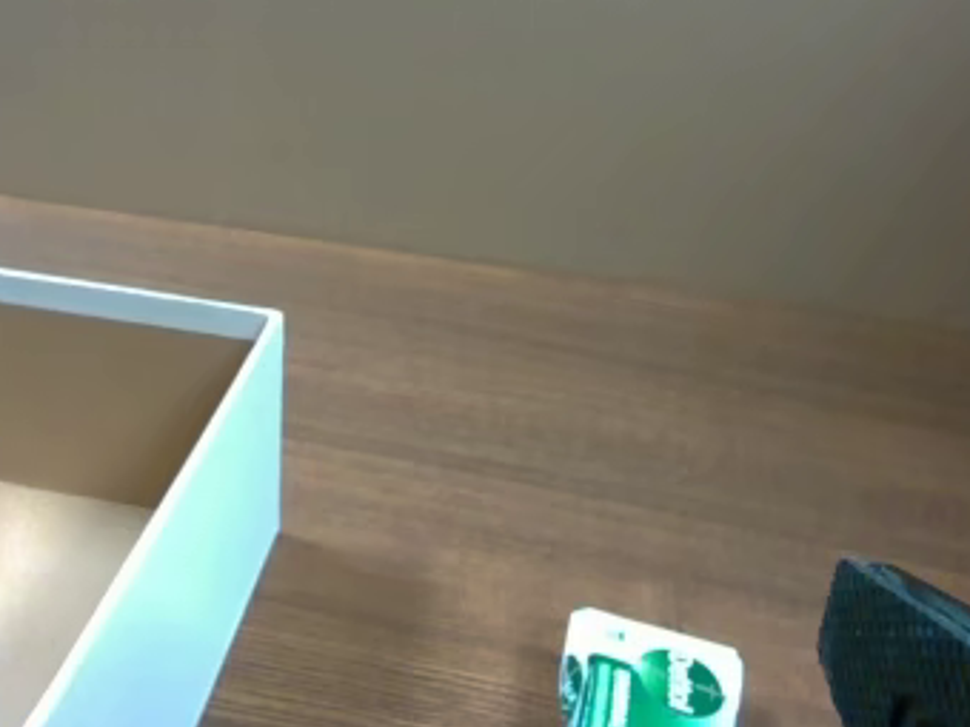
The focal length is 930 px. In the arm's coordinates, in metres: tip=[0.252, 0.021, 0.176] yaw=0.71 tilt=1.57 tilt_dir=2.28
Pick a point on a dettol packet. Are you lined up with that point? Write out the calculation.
Dettol packet: at (649, 697)
Going straight down, the gripper lands: below the image
Error right in the image ≈ 0.088 m
Error up in the image ≈ 0.129 m
Image right, in the arm's axes = (cos(yaw), sin(yaw)) = (cos(0.71), sin(0.71)) = (0.758, 0.652)
Image up, in the arm's axes = (-sin(yaw), cos(yaw)) = (-0.652, 0.758)
Move = error right · image right + error up · image up = 0.088 · (0.758, 0.652) + 0.129 · (-0.652, 0.758) = (-0.017, 0.155) m
New position = tip + move = (0.252, 0.021) + (-0.017, 0.155) = (0.235, 0.176) m
Distance to move = √((-0.017)² + 0.155²) = 0.156 m
Lined up (within 0.02 m)? 0.156 ≥ 0.02, so no
